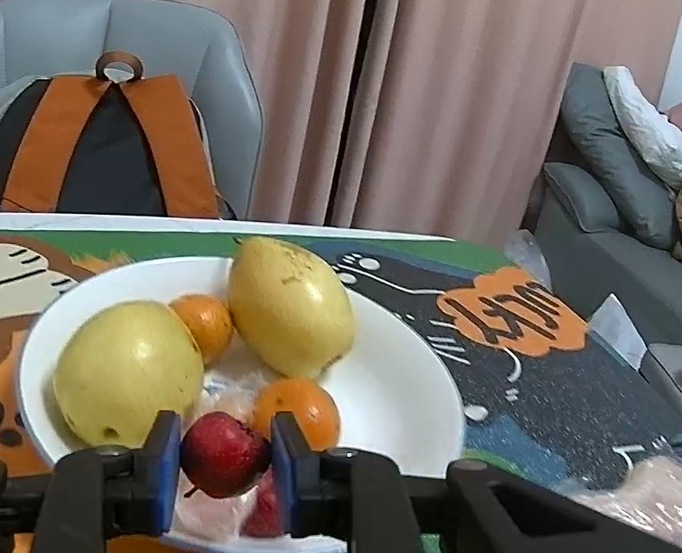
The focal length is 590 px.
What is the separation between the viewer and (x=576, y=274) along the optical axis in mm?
1905

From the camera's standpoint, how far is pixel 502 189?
2.038m

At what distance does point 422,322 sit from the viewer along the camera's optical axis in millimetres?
419

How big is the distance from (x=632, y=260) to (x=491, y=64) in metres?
0.764

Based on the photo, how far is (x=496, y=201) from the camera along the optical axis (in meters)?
2.054

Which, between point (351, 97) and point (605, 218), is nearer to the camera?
point (351, 97)

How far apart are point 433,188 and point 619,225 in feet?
2.335

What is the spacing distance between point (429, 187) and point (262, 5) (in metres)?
0.793

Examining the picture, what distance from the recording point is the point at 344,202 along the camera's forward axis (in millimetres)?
1762

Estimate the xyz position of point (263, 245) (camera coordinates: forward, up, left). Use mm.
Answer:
(313, 17, 42)

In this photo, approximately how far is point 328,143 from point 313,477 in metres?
1.578

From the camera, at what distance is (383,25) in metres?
1.523

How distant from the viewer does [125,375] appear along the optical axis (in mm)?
211

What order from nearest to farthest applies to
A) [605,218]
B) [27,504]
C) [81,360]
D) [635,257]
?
1. [27,504]
2. [81,360]
3. [635,257]
4. [605,218]

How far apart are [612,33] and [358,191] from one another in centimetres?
123.9

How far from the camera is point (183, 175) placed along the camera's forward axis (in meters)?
0.673

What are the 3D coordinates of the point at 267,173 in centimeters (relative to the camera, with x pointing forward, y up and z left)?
(165.6, 29.6, 20.7)

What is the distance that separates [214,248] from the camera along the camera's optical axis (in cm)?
44.6

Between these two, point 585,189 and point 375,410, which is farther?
point 585,189

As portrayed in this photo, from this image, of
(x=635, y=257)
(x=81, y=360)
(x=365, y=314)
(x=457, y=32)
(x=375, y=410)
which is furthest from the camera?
(x=635, y=257)

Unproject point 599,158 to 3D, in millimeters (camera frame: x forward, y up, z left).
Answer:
(1949, 418, -951)

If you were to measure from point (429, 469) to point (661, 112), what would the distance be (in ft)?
8.450
